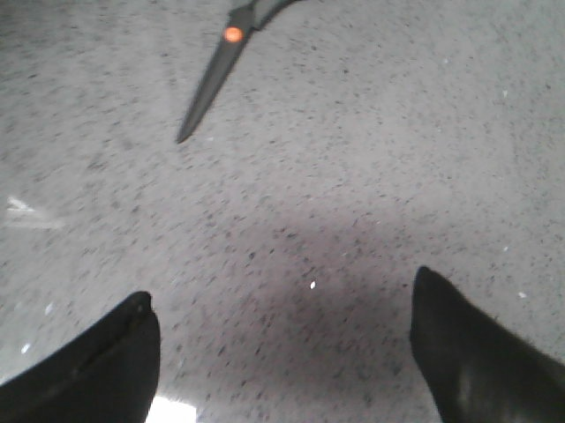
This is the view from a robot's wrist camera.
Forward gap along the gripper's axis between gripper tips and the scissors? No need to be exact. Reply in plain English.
The remaining forward travel before the fingers are even with the scissors is 227 mm.
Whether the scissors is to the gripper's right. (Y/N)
N.
